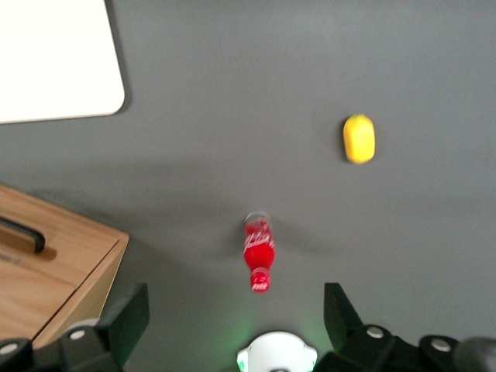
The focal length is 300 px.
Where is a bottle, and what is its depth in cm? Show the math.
Position in the image: (259, 255)
Edge pixels: (244, 252), (274, 252)
Apparent span = 274 - 244 = 30 px
True span ~ 4.9 cm
Depth = focal length * true span / apparent span = 300 * 4.9 / 30 = 49.0 cm
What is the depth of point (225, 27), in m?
0.468
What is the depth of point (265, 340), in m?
0.673
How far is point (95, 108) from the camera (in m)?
0.506
